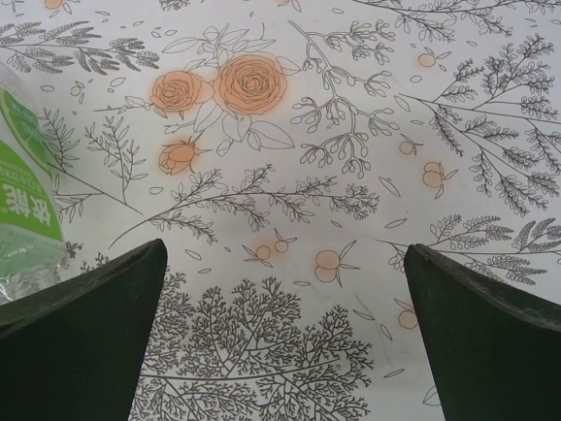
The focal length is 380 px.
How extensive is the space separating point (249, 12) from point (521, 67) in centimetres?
15.5

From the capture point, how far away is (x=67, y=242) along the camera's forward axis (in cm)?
18.8

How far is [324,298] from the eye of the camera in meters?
0.174

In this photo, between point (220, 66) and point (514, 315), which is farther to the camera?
point (220, 66)

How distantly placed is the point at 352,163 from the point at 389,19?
93 mm

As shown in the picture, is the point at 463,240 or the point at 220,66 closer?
the point at 463,240

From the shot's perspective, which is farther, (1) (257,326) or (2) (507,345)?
(1) (257,326)

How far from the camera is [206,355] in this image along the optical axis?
170 millimetres

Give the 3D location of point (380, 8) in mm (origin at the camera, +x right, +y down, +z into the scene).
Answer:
(58, -118, 217)

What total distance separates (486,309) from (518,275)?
0.336 feet

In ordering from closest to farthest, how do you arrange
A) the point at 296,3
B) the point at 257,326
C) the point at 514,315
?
the point at 514,315 < the point at 257,326 < the point at 296,3

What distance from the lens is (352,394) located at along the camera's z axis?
0.531ft

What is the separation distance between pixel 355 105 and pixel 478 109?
0.064m

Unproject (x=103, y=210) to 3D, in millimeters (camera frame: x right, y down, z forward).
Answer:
(-88, 0, 192)

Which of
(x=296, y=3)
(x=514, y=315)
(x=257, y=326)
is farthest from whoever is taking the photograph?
(x=296, y=3)

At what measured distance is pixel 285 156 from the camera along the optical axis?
194mm

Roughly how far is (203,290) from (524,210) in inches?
6.19

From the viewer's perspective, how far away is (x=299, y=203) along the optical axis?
18.7cm

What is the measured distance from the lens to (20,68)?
219 millimetres

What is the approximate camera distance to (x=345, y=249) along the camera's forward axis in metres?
0.179

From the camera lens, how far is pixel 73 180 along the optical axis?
0.197 meters

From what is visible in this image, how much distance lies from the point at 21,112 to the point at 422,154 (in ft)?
0.639

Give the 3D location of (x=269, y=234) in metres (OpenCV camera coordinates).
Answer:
(-0.005, 0.011, 0.183)
